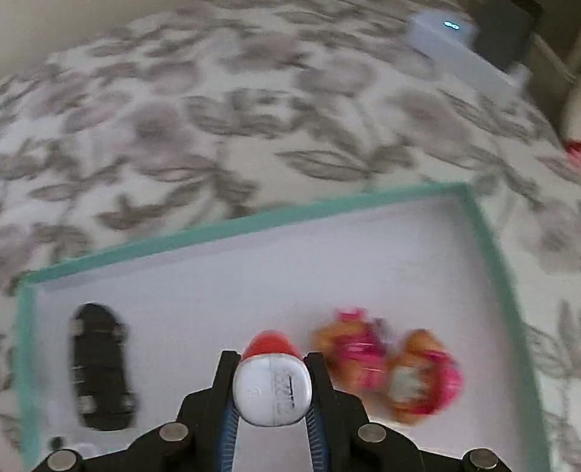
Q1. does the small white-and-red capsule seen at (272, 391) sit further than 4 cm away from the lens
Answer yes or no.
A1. Yes.

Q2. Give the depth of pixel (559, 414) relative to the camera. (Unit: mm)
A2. 173 mm.

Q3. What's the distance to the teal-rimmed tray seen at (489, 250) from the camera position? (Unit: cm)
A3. 19.9 cm.

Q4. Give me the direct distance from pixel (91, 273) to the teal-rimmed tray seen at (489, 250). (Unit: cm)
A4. 24.9 cm.

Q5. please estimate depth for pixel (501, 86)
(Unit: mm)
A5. 266 mm.

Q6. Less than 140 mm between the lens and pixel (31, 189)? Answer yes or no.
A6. No.

